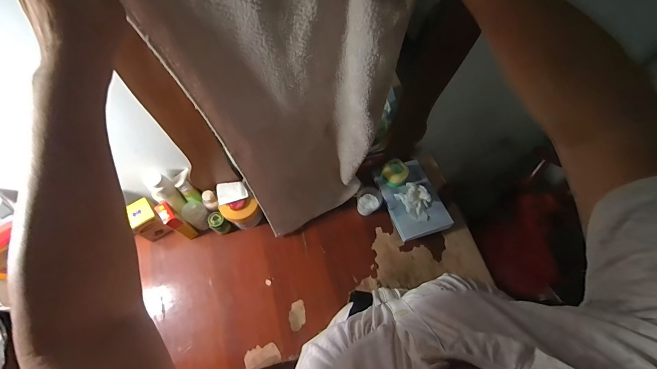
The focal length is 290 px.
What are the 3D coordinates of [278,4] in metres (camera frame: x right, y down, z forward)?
(-0.055, -0.200, 0.323)

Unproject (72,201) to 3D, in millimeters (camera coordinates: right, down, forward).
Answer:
(-196, 13, 223)

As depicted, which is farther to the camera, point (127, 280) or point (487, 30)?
point (487, 30)

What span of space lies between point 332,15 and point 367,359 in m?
0.380

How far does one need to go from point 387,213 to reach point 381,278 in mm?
175

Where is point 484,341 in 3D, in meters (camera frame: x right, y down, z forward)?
(0.116, 0.117, 0.217)

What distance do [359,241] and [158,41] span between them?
604 mm

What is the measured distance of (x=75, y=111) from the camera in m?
0.235

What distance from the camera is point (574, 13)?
0.247 metres

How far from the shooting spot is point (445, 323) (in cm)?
26.3

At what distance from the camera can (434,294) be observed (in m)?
0.317

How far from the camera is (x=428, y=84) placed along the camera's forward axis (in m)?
0.635

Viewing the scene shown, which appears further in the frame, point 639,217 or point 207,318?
point 207,318

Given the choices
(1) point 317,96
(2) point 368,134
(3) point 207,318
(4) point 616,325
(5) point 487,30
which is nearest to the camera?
(4) point 616,325

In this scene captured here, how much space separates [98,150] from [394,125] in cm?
65.6

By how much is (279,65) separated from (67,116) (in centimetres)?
24.4

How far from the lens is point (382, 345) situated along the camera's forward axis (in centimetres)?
27.3

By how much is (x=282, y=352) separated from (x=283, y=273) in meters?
0.171

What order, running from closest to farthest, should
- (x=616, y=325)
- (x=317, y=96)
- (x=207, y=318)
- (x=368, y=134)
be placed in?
(x=616, y=325) → (x=317, y=96) → (x=368, y=134) → (x=207, y=318)

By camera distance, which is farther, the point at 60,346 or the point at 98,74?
the point at 98,74

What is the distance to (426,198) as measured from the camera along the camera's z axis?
749 millimetres

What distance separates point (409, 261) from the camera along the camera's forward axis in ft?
2.460

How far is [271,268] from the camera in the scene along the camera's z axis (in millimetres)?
722
